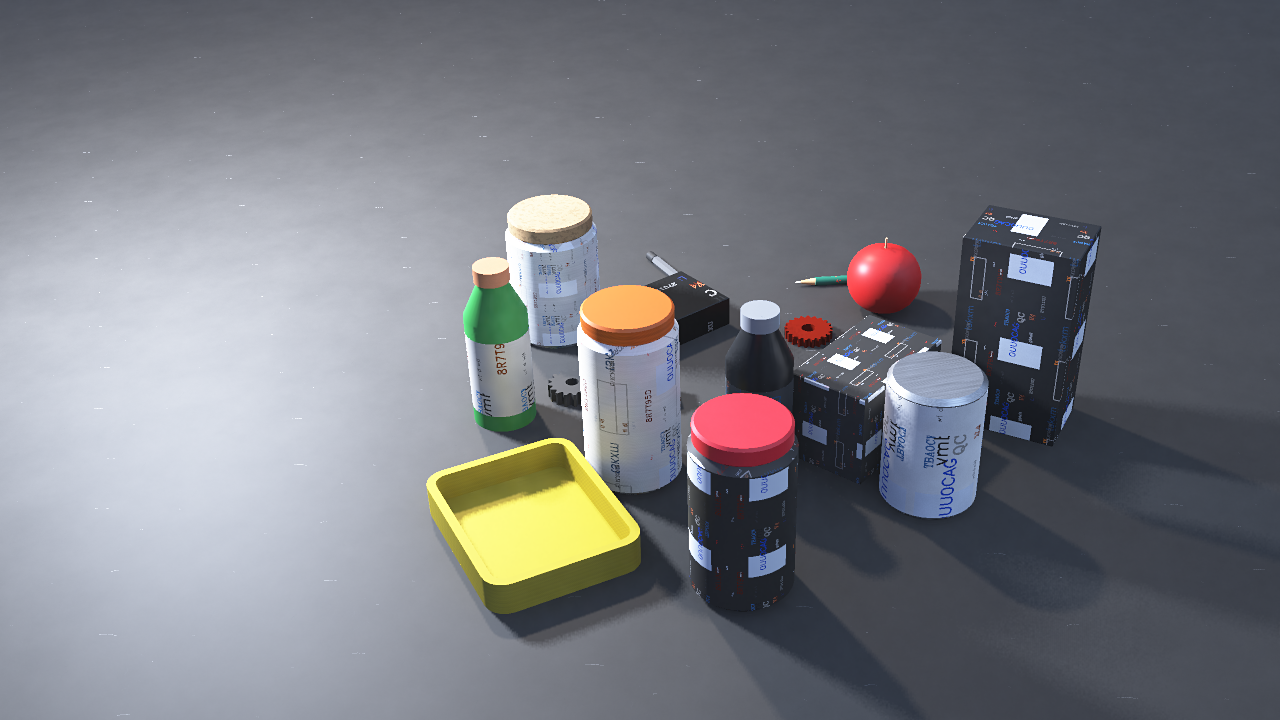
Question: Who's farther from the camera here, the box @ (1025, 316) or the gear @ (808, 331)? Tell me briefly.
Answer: The gear, it's more distant.

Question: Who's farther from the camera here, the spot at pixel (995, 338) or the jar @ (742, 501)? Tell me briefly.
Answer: The spot at pixel (995, 338), it's more distant.

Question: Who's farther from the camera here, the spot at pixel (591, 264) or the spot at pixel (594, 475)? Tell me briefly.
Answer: The spot at pixel (591, 264), it's more distant.

